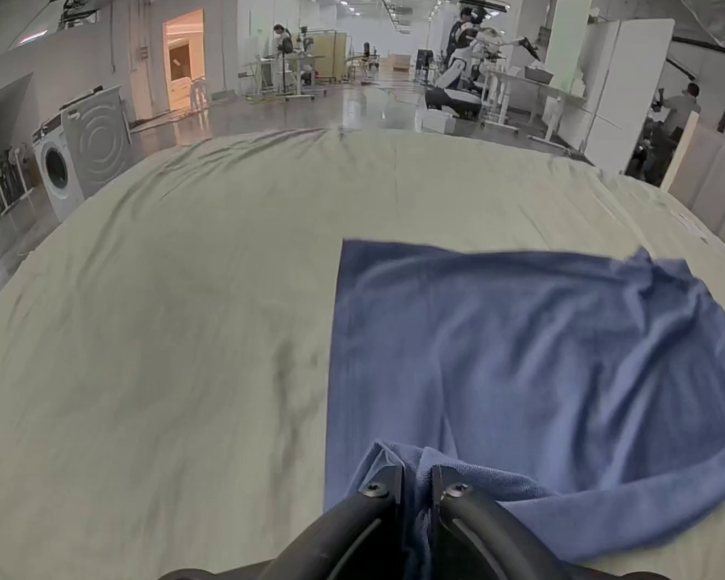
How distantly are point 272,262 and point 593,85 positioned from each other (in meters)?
4.020

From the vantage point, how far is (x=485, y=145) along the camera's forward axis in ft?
2.615

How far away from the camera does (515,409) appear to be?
209 mm

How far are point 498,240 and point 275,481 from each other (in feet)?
1.267

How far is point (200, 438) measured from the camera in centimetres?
20.3

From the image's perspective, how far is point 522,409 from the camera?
8.23 inches

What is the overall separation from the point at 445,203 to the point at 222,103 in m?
6.484

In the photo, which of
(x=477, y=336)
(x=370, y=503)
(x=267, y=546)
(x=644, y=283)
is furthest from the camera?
(x=644, y=283)

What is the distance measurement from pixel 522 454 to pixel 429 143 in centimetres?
77.5

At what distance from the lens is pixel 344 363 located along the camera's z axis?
249mm

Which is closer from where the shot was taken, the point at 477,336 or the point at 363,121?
the point at 477,336

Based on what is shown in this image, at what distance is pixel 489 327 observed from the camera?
0.896 ft

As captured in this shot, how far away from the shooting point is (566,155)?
110.81 inches

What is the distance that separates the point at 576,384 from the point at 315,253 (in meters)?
0.311

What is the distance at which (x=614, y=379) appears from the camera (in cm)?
22.0

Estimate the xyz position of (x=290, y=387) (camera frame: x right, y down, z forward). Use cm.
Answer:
(-5.9, 7.5, 23.5)

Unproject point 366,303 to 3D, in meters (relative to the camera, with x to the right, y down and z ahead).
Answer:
(0.003, 0.013, 0.299)

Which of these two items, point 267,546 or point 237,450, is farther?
point 237,450

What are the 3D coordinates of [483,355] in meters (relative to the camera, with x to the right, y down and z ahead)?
(0.104, 0.056, 0.251)

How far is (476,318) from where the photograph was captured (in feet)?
0.924

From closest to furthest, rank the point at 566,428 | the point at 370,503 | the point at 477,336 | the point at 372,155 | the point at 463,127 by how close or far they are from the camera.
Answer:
the point at 370,503 < the point at 566,428 < the point at 477,336 < the point at 372,155 < the point at 463,127

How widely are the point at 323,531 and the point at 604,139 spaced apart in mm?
3596

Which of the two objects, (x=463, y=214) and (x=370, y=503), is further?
(x=463, y=214)
